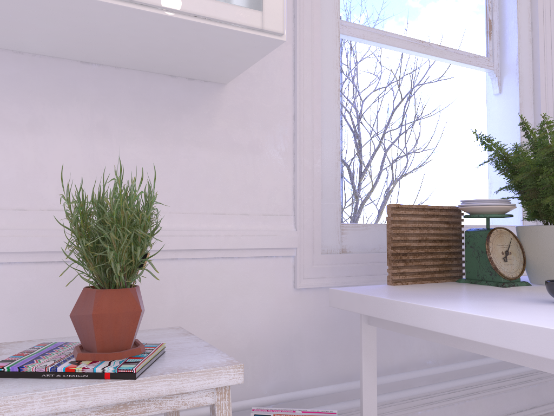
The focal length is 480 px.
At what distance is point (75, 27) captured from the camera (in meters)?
1.09

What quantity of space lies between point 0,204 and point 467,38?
2063mm

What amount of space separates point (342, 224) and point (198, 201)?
1.83 ft

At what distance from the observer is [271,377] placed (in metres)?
1.53

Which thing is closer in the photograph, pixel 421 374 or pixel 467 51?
pixel 421 374

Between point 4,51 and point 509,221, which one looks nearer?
point 4,51

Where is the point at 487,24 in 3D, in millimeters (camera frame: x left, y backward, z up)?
(-1021, -2324, 887)

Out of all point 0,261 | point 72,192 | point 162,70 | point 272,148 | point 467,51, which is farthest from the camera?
point 467,51

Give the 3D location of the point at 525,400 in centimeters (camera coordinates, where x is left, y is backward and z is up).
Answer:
(-108, -208, -83)

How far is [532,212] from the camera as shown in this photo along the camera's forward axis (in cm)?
144

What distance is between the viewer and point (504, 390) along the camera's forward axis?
2021 mm

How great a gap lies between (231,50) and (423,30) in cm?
124

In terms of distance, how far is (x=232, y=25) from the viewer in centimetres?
110

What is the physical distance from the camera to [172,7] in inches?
40.3

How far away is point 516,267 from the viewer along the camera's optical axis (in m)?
1.40

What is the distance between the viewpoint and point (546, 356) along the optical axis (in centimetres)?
77

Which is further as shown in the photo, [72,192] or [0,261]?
[72,192]

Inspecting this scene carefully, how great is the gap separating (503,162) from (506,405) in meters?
1.16

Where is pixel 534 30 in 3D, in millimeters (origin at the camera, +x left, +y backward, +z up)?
(-1231, -2296, 848)

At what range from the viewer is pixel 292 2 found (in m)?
1.63

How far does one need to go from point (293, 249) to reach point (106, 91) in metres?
0.74

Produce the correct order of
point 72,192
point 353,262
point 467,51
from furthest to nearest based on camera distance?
1. point 467,51
2. point 353,262
3. point 72,192

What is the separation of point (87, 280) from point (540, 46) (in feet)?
7.57
